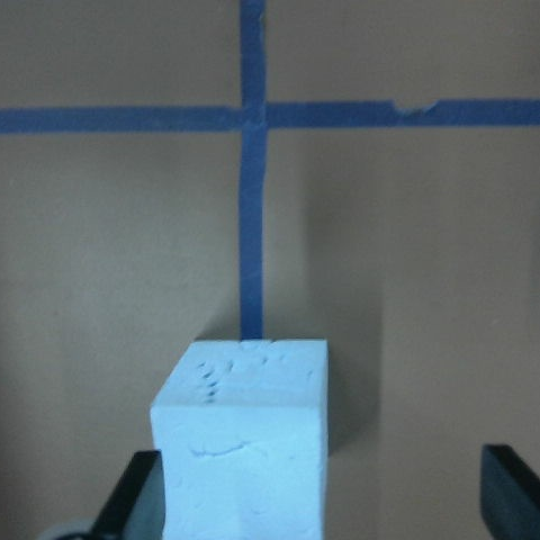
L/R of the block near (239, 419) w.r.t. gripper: left
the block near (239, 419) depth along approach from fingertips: 12 millimetres
